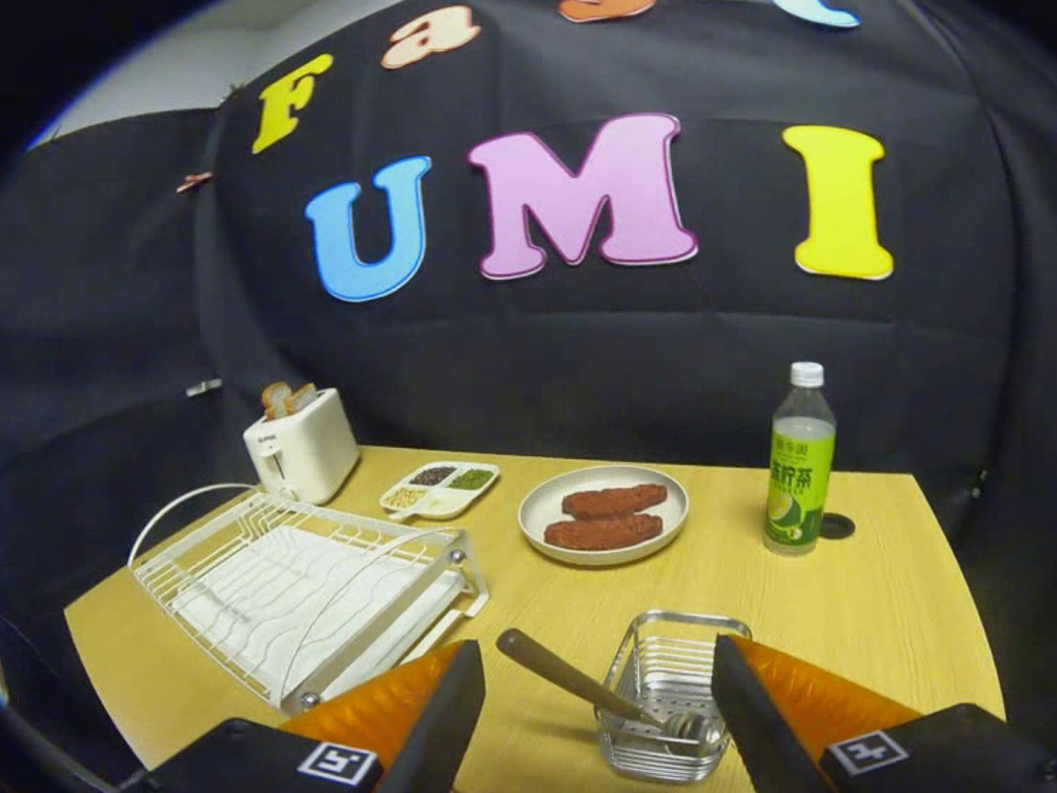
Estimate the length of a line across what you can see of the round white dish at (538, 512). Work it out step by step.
True span ≈ 19.6 cm
Edges: (518, 516), (686, 516)
Apparent span = 686 - 518 = 168 px
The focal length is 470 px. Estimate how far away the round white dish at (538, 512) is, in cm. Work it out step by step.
Depth = focal length × true span / apparent span = 470 × 19.6 / 168 = 54.8 cm
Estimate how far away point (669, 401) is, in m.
0.728
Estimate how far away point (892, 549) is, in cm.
41.7
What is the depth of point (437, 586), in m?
0.422
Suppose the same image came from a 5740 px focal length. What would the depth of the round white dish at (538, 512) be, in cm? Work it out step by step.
Depth = focal length × true span / apparent span = 5740 × 19.6 / 168 = 669.7 cm
